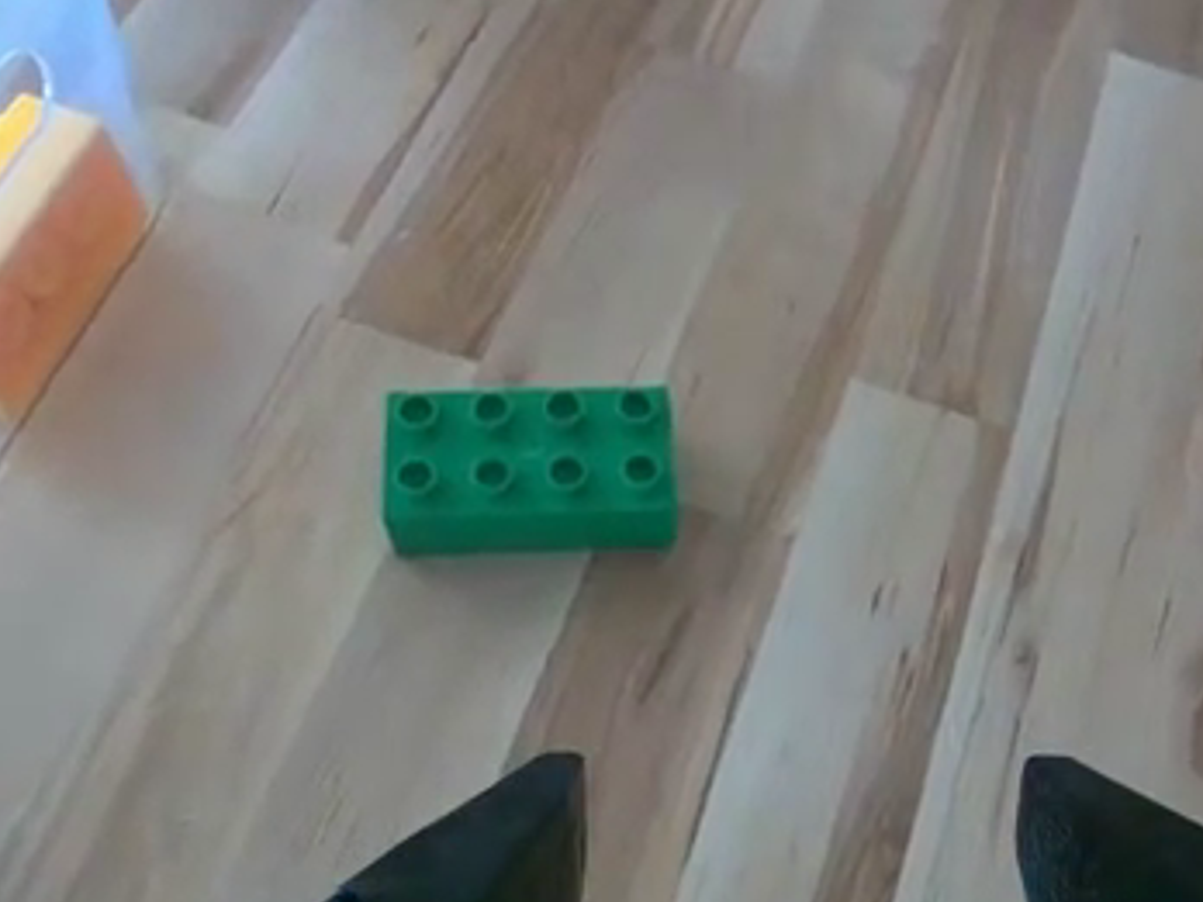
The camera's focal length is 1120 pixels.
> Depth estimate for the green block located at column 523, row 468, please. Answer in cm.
Depth: 24.8 cm.
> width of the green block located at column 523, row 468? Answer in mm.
37 mm, roughly.
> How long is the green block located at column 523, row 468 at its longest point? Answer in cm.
close to 6.3 cm
